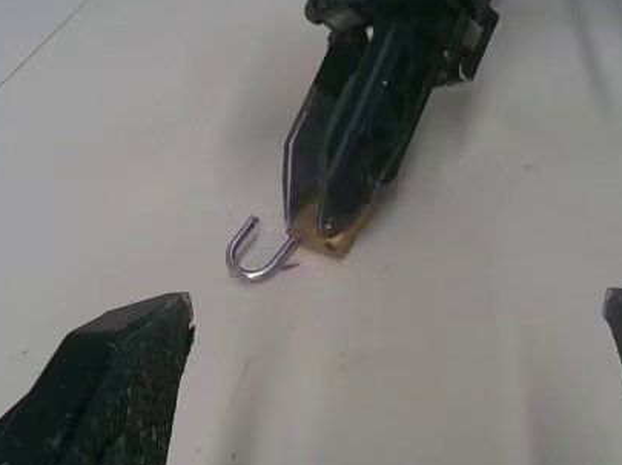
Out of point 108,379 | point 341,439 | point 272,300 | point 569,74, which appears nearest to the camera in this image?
point 108,379

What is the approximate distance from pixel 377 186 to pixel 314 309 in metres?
0.046

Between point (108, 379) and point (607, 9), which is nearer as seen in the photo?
point (108, 379)

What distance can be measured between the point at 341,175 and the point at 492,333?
0.221ft

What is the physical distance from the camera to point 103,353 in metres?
0.073

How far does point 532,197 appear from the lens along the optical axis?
0.203m

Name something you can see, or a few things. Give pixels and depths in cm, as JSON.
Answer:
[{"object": "padlock", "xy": [330, 235], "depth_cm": 19.9}]

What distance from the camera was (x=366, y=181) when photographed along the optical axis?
19.7 centimetres

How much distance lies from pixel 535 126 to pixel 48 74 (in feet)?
0.895

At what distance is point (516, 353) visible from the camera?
16.4 cm

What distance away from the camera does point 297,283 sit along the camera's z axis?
202mm

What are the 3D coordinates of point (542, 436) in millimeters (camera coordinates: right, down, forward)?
(58, 51, 146)

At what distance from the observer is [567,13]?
278mm

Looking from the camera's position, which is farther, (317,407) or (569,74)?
(569,74)

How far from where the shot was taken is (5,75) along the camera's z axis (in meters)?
0.368

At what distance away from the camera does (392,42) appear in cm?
19.0

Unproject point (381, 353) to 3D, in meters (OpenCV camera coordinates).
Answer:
(0.021, 0.036, 0.175)

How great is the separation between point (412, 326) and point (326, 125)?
79mm
